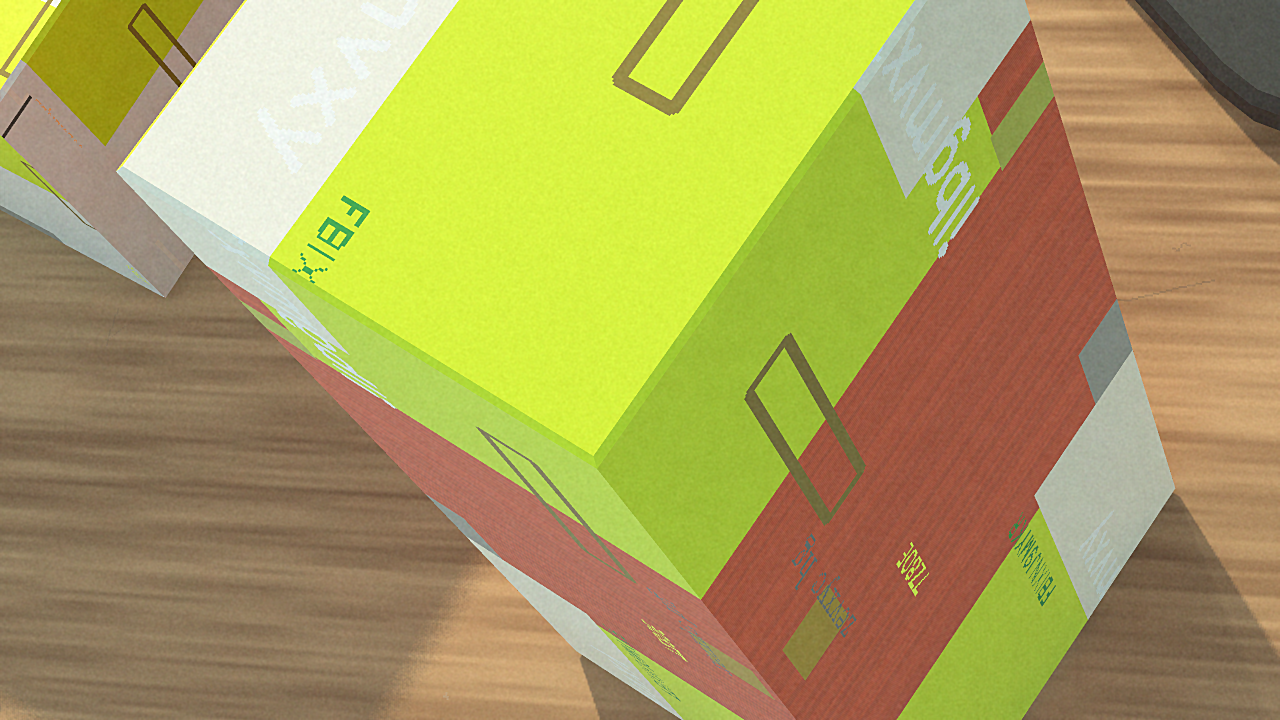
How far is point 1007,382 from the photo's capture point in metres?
0.398

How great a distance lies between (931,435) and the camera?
38.5 centimetres

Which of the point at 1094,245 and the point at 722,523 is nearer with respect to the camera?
the point at 722,523

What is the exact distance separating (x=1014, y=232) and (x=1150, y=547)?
0.124 meters

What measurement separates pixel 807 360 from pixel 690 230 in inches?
1.20

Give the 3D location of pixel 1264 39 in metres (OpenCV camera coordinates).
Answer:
(0.100, -0.051, 0.500)

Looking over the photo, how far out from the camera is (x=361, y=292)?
32.4 cm

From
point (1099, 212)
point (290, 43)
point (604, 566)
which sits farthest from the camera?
point (1099, 212)

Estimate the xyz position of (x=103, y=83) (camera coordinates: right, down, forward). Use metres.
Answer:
(-0.087, -0.045, 0.504)

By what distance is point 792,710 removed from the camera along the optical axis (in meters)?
0.392

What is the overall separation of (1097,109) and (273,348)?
5.75 inches

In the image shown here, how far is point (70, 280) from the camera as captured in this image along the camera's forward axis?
55.4 centimetres

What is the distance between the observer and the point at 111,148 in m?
0.514

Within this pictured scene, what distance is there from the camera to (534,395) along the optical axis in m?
0.315

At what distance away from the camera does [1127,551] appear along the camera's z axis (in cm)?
48.1

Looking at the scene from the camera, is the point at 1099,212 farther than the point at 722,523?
Yes

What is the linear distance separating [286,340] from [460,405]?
5.2 cm

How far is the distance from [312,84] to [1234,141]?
21.6 centimetres

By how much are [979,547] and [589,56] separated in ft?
0.397

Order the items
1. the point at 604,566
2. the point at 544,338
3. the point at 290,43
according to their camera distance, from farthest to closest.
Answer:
the point at 604,566
the point at 290,43
the point at 544,338

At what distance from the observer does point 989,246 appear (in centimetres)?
37.0

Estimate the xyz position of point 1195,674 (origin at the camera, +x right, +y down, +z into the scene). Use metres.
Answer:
(0.085, 0.048, 0.475)
